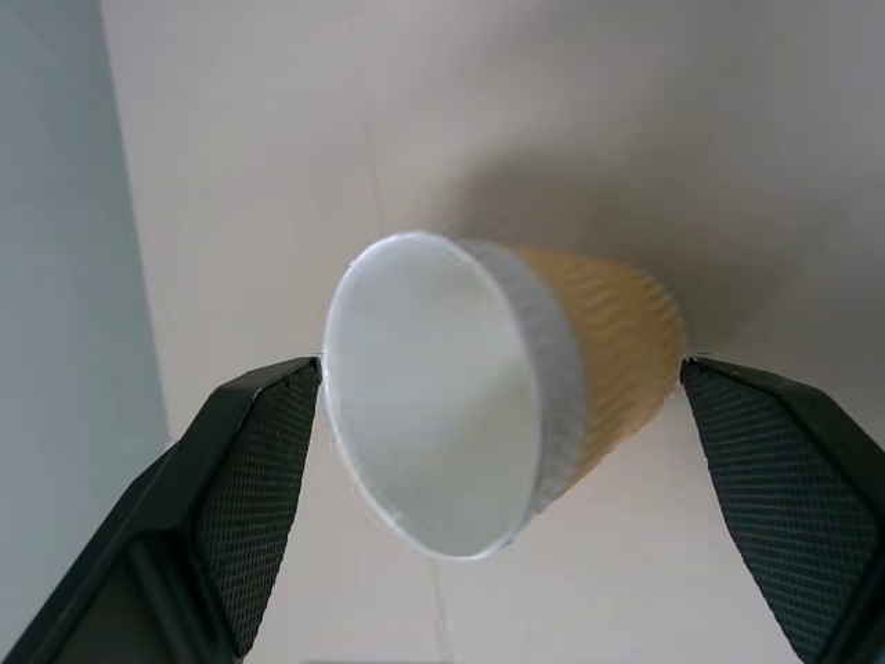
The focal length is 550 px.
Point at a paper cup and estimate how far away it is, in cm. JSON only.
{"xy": [429, 397], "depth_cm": 16.3}
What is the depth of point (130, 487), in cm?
6.2
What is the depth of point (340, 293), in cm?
14.4
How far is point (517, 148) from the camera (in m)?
0.200
